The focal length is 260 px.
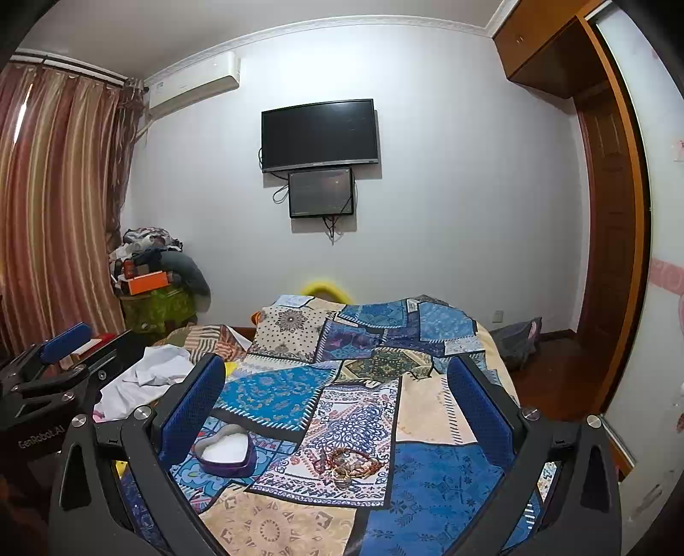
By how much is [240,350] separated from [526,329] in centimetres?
167.7

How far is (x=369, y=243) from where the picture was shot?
63.64 inches

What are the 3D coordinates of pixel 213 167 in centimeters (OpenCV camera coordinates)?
(-85.7, -82.7, 161.7)

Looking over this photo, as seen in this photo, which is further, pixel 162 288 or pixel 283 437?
pixel 162 288

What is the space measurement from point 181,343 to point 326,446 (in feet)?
3.546

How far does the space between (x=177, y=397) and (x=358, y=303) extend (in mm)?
1659

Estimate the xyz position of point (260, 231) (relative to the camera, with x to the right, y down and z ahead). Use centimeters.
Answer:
(-47.9, -34.3, 168.4)

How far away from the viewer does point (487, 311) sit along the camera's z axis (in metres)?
1.613

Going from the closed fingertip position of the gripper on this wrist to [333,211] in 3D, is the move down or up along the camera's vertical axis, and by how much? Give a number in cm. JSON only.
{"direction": "up", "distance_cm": 45.8}

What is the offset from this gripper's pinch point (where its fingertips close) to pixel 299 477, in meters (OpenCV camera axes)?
(-0.045, 0.214, 0.143)

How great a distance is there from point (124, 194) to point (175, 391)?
96.59 inches

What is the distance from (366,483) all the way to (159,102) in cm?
251.9

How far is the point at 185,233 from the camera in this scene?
1.750 m

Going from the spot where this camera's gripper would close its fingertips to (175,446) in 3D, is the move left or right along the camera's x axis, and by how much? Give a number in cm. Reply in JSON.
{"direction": "left", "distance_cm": 5.4}

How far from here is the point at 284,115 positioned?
4.653 ft

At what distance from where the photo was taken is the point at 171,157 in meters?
1.634

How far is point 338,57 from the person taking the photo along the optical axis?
1328 mm

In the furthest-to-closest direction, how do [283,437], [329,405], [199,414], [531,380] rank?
[531,380] > [329,405] > [283,437] > [199,414]

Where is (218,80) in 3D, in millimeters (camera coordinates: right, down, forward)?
(-821, -1446, 1336)

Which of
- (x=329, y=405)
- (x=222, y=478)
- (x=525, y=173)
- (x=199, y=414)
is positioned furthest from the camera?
(x=525, y=173)

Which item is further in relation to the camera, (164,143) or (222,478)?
(164,143)

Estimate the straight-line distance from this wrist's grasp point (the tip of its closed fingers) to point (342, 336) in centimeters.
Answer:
74.4

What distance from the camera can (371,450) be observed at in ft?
1.037

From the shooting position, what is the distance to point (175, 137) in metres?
1.595

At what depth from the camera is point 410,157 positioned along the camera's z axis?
1.454 meters

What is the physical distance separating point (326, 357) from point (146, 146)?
229.3 centimetres

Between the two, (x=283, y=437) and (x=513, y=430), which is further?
(x=283, y=437)
